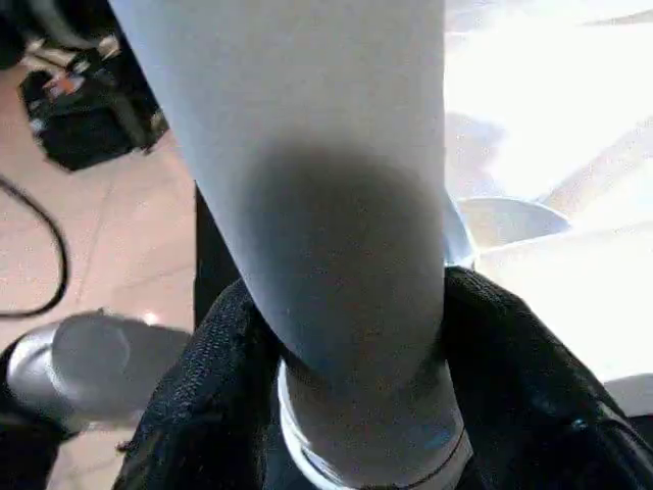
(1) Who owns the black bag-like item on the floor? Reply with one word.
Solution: Unknown
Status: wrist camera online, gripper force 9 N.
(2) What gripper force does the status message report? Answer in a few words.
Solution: 9 N
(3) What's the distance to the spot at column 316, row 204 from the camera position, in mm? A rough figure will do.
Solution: 59 mm.
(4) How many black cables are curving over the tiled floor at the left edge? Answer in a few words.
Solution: Just one cable
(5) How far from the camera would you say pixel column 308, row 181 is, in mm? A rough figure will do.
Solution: 57 mm.
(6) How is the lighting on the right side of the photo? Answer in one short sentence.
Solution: It is very bright and washed out.
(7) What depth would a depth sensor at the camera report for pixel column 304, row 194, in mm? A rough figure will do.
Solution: 58 mm.
